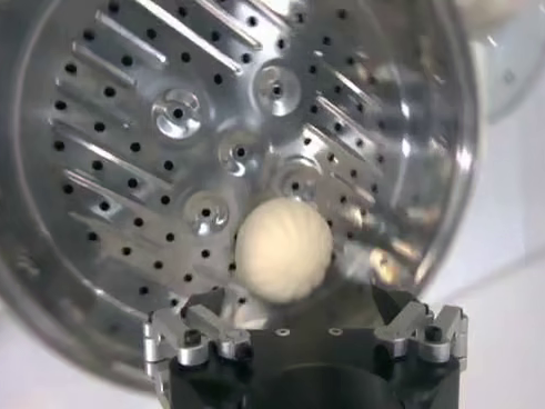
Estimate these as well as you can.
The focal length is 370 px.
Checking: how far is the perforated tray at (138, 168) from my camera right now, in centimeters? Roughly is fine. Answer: About 25 cm from the camera.
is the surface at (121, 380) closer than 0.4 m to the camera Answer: yes
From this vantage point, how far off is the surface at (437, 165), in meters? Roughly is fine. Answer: The camera is 0.26 m from the surface at (437, 165).
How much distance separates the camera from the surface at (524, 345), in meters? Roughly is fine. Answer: Around 0.43 m.
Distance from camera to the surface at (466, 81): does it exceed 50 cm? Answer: no
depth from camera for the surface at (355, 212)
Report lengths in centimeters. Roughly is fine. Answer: About 29 cm from the camera.
